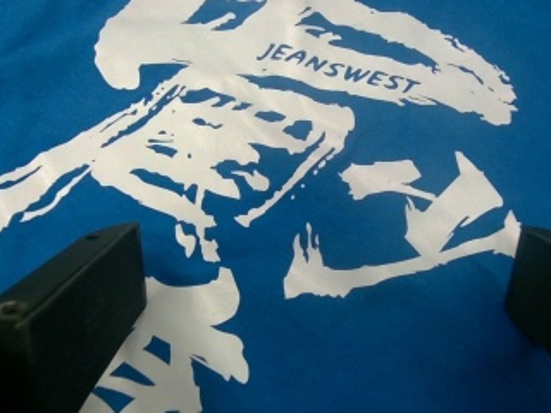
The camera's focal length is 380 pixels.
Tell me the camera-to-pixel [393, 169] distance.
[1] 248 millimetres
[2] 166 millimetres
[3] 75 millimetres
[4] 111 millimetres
4
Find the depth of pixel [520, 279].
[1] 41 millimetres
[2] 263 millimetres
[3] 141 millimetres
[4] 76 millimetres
4
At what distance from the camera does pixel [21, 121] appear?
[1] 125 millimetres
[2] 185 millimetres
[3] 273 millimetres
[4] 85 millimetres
1
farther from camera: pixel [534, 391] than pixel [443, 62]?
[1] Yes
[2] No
2
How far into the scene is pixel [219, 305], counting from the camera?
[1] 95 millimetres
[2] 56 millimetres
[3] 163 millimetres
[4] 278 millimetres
1
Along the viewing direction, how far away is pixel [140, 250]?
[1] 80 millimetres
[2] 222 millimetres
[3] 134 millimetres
1
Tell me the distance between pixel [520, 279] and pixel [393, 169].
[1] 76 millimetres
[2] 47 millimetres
2
